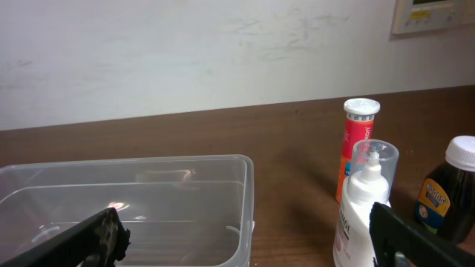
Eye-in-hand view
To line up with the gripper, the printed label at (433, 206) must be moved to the left in this image.
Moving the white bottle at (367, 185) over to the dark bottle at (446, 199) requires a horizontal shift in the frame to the right.
